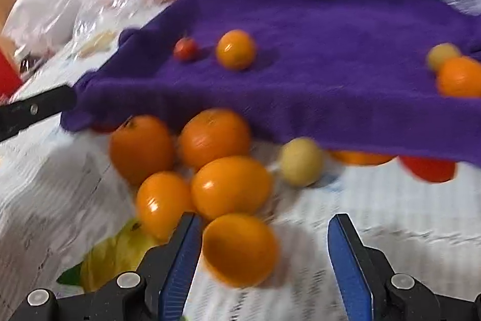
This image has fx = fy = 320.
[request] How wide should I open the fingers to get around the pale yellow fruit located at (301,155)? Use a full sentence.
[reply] Side to side, the width of the pale yellow fruit located at (301,155) is about 0.9 in.
